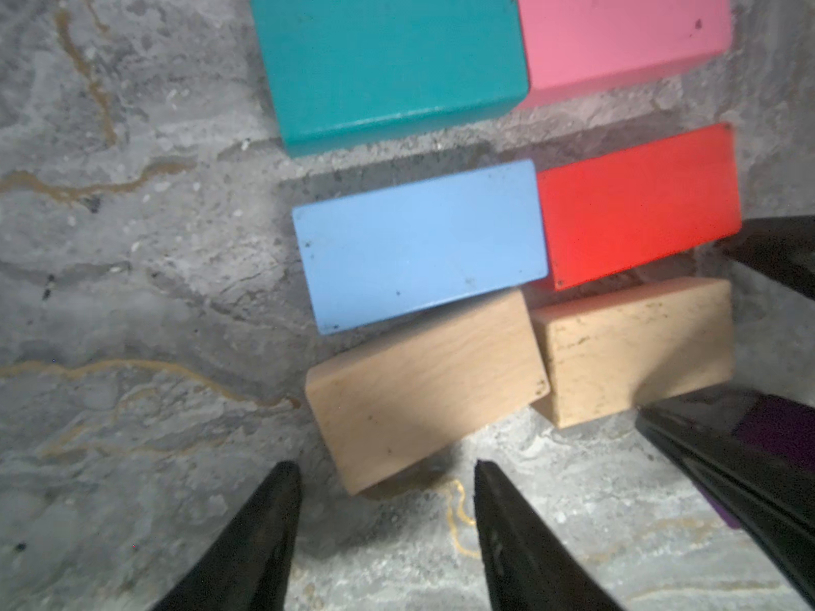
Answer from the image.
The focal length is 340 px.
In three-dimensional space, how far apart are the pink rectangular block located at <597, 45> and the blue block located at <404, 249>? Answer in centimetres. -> 6.7
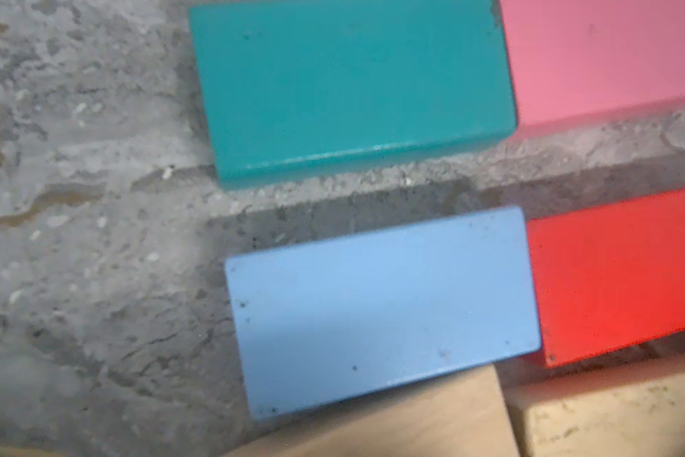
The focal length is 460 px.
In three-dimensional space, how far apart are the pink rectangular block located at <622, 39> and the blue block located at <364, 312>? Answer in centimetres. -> 7.8
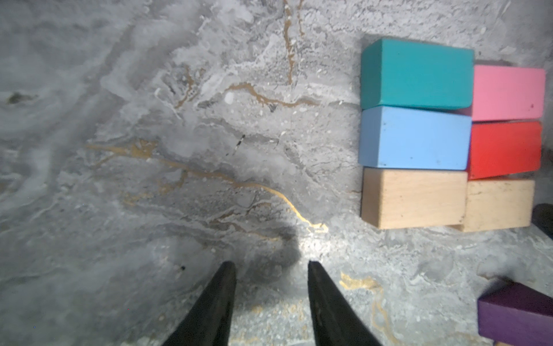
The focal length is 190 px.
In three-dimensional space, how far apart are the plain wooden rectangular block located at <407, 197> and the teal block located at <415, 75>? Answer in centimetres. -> 5.8
